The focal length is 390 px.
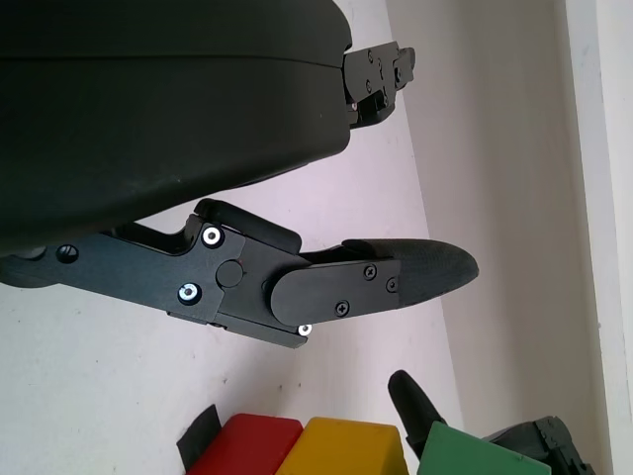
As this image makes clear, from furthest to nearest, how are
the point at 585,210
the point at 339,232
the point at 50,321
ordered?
the point at 585,210
the point at 339,232
the point at 50,321

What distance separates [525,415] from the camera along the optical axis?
1.981 feet

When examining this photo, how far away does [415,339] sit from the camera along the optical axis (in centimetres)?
50.2

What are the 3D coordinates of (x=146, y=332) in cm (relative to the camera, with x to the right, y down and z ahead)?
(-7.7, 4.5, 17.5)

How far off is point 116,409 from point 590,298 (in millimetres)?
558

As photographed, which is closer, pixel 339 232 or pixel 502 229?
pixel 339 232

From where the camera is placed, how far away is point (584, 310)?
51.4cm

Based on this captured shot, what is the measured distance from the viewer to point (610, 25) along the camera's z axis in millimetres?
402

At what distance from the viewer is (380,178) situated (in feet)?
1.404

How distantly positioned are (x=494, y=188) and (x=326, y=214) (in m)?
0.296

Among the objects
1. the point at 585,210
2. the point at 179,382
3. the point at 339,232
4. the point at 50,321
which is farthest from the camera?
the point at 585,210

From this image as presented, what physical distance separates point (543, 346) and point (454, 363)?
0.133 m

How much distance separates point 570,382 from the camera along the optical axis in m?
0.555

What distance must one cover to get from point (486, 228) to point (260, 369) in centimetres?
40.8

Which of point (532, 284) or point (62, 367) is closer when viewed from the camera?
point (62, 367)

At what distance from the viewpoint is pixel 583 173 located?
45.1 centimetres

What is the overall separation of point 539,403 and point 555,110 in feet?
1.410

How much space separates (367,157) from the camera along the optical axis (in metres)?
0.404

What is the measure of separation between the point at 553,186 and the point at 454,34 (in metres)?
0.225

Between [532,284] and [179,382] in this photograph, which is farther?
[532,284]

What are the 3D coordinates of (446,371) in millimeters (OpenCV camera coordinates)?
(209, 220, 620)

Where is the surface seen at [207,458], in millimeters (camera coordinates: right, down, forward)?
(-54, 111, 191)

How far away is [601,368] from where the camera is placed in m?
0.516
